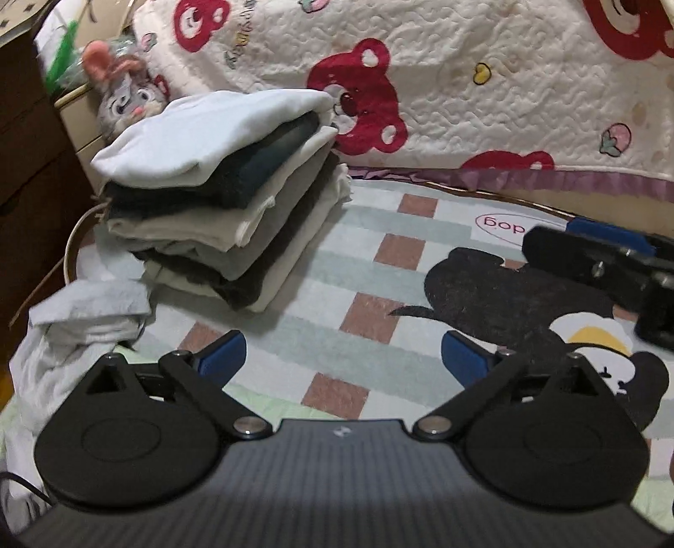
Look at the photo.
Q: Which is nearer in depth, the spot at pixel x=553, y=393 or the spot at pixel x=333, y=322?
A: The spot at pixel x=553, y=393.
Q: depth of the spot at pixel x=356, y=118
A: Approx. 0.603 m.
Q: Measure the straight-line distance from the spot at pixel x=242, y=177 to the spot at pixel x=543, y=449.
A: Approx. 0.320 m.
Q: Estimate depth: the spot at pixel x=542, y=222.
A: Approx. 0.507 m.
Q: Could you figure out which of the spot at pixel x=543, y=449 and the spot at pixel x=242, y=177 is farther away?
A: The spot at pixel x=242, y=177.
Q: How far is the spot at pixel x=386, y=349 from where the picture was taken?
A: Approx. 0.373 m.
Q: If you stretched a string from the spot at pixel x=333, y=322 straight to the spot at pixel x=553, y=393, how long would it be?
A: Approx. 0.357 m.
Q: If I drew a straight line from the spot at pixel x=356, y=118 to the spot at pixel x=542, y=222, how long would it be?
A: Approx. 0.425 m.
